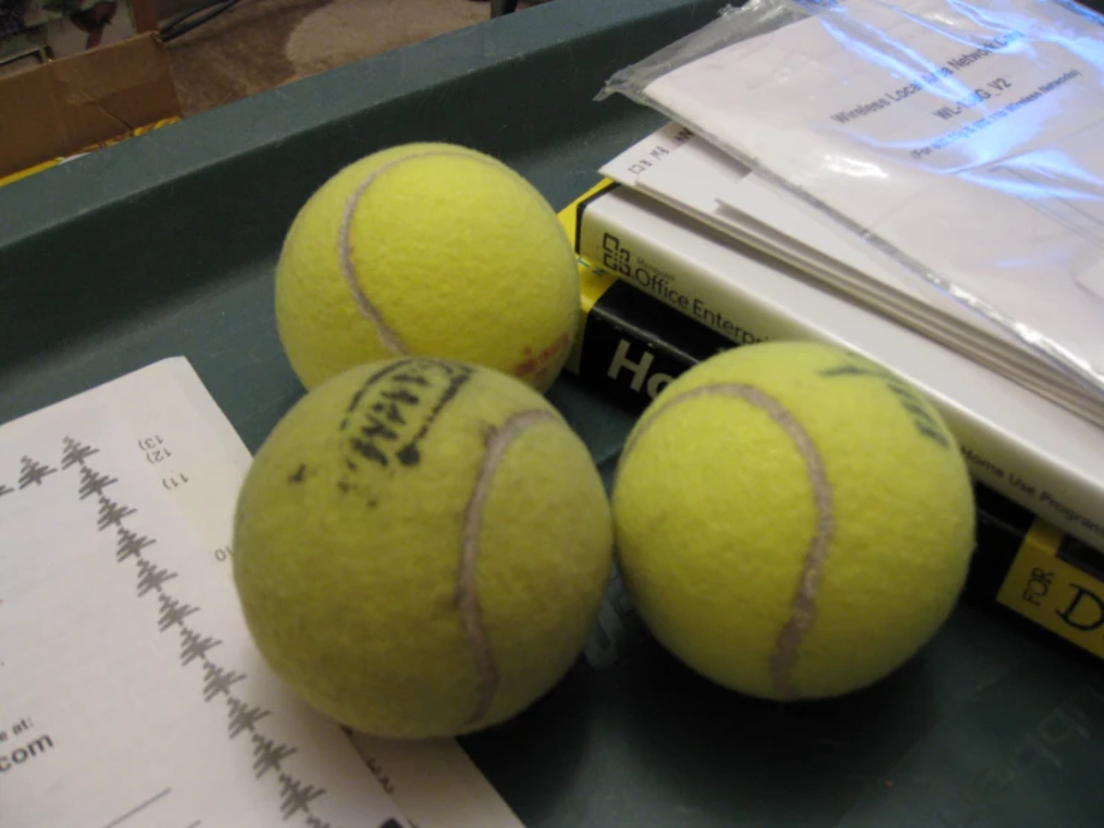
Grasp planning: width of the tennis ball seen at column 422, row 546? 0.067 m.
What depth would a depth sensor at the camera report for the tennis ball seen at column 422, row 546? 0.233 m.
